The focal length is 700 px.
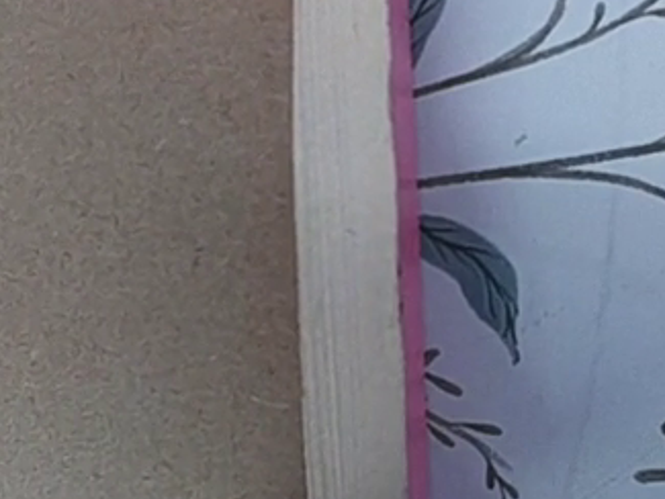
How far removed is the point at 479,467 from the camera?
0.345 feet

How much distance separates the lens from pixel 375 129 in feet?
0.351

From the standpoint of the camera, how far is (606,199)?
103 millimetres

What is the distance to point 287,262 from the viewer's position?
0.110m

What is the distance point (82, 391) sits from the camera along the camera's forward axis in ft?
0.382

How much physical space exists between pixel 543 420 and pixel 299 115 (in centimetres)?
6.2

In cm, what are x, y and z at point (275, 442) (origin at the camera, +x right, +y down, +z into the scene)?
(-0.9, 3.1, 10.8)

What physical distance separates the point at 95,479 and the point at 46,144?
6.2cm

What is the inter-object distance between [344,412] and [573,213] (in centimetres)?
4.7

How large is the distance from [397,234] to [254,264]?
2.3 cm

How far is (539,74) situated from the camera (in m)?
0.107

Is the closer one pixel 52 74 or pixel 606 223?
pixel 606 223

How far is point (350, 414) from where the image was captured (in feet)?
0.343

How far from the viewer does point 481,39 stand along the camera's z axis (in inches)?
4.32

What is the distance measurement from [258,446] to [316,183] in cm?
4.3

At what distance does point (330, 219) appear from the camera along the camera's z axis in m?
0.108

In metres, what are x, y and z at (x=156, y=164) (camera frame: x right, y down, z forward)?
(-0.030, -0.015, 0.117)

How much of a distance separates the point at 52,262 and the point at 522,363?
8.3 cm

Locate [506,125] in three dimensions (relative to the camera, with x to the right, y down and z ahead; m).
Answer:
(0.027, -0.020, 0.108)
